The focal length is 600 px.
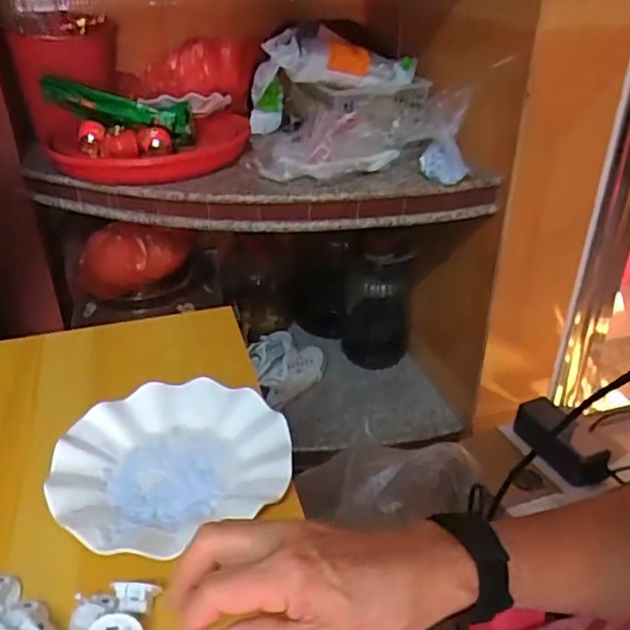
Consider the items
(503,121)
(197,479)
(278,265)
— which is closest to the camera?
(197,479)

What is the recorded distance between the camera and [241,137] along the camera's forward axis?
3.464 ft

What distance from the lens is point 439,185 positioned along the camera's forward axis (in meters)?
0.94

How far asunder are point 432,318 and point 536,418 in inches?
21.75

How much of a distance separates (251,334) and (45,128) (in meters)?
0.65

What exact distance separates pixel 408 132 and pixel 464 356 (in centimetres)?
59.6

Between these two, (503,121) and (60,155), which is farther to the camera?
(60,155)

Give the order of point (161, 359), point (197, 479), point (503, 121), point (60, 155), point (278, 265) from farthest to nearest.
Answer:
1. point (278, 265)
2. point (60, 155)
3. point (503, 121)
4. point (161, 359)
5. point (197, 479)

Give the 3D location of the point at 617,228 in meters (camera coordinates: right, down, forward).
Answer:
(0.527, -0.150, 1.053)

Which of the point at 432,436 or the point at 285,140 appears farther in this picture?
the point at 432,436

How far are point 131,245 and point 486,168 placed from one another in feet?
2.18

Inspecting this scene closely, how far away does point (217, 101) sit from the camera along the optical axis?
1.11 m

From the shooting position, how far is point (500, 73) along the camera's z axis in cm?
111.6

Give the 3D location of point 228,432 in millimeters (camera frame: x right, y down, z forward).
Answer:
(-76, 104, 532)

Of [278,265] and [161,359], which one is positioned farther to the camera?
[278,265]

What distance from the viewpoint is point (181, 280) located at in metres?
1.22

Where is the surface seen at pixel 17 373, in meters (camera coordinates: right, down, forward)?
(-0.334, 0.066, 0.681)

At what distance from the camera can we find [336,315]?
4.956 ft

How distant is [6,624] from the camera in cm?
36.1

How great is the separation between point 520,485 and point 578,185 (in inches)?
20.59

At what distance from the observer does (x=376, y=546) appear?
32.7cm

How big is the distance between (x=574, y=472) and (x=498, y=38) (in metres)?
0.71

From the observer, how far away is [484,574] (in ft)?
1.05
